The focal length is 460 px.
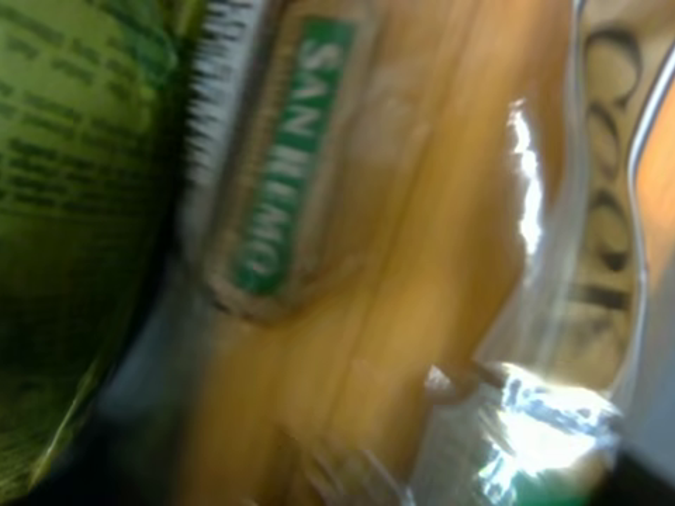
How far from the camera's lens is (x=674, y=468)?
12.9 cm

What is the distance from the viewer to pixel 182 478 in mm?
69

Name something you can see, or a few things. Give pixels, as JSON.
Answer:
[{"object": "green label", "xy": [294, 155]}]

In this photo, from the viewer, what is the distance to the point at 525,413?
6.7cm

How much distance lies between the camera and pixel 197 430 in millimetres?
68

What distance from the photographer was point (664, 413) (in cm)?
12.7
